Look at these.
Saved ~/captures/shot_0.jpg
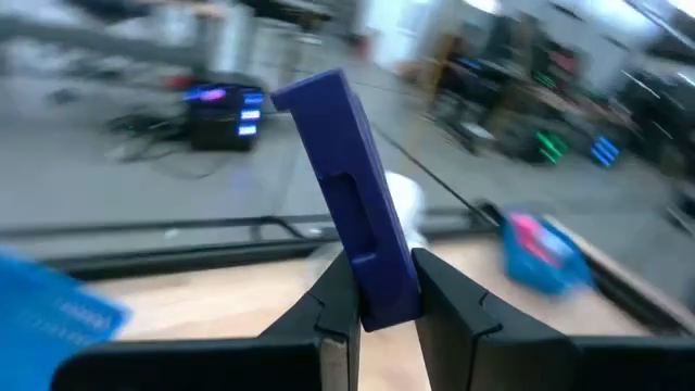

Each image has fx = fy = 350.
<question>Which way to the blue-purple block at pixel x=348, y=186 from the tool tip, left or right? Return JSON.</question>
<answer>{"estimate": "left"}</answer>
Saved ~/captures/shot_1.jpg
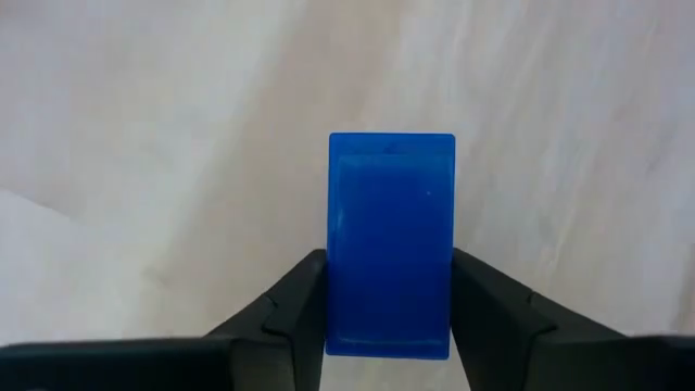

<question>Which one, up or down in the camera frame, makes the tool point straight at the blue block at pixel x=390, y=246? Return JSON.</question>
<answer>{"estimate": "up"}</answer>
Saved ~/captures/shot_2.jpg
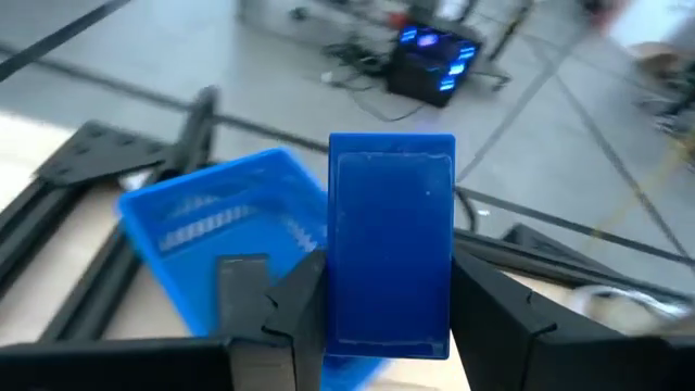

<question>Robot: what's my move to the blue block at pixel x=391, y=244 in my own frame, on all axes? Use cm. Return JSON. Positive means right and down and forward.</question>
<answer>{"right_cm": 0.1, "down_cm": -1.2, "forward_cm": -1.3}</answer>
